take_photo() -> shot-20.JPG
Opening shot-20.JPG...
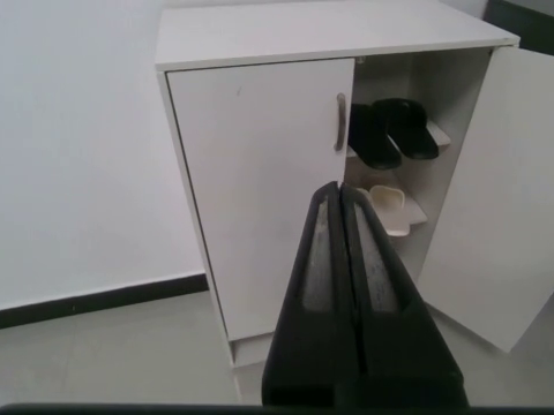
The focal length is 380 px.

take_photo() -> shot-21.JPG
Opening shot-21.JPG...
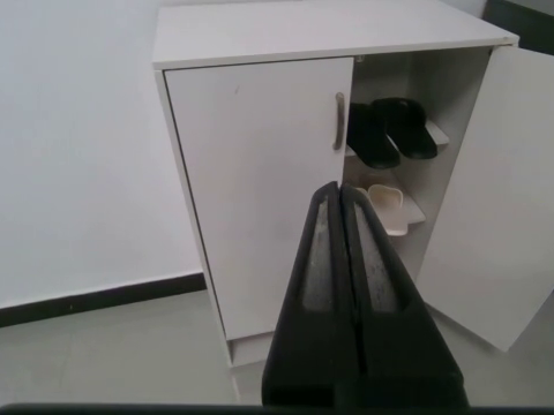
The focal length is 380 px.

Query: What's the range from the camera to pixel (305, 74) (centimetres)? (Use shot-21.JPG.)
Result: 50.9
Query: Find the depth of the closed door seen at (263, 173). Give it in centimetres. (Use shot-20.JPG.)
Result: 60.0
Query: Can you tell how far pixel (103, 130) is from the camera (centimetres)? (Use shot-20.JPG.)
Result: 81.2
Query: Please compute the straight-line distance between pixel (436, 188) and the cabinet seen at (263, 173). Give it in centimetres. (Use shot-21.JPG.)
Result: 42.8
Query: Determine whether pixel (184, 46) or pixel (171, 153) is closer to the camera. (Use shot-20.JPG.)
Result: pixel (184, 46)
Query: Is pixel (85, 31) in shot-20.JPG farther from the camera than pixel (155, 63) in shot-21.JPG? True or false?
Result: true
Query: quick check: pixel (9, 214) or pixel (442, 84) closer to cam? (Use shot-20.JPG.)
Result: pixel (442, 84)
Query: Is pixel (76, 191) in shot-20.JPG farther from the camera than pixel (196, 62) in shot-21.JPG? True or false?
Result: true
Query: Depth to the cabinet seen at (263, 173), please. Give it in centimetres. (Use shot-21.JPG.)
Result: 60.0
